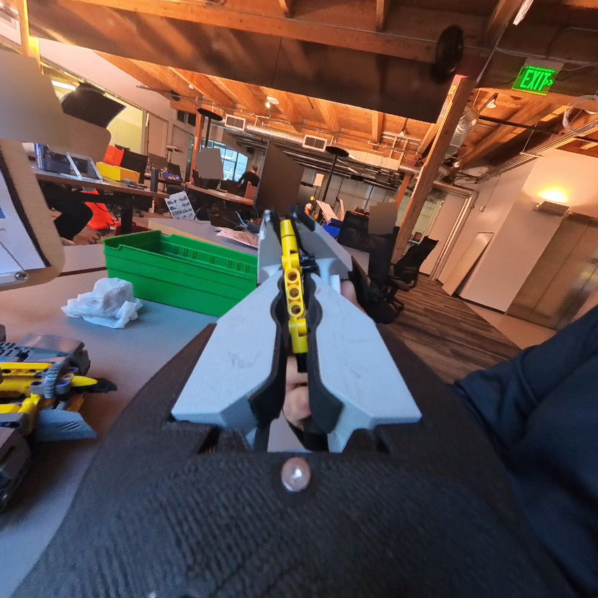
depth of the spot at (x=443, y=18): 290.7 centimetres
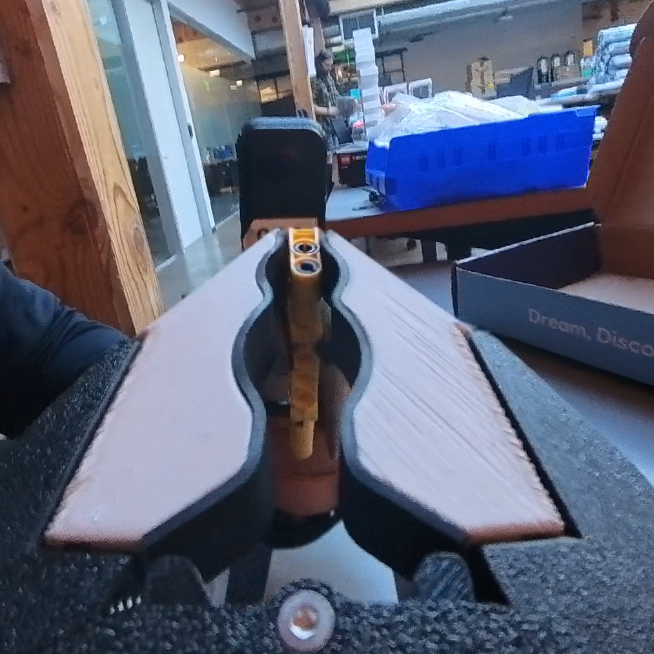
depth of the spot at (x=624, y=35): 379.7 centimetres
